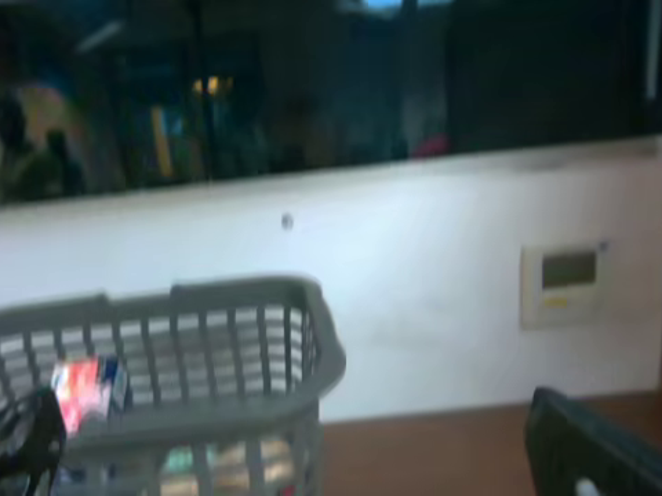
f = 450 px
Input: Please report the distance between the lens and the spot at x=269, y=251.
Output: ~65.7cm
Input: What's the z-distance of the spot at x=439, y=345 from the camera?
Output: ~70.6cm
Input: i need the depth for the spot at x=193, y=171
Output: ~64.1cm
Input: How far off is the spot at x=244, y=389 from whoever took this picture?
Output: ~56.7cm
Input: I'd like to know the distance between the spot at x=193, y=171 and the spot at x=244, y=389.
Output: ~31.5cm
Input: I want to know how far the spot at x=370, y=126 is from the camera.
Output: ~64.8cm
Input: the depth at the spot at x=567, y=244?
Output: ~68.0cm
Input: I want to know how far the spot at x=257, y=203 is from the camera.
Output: ~64.4cm
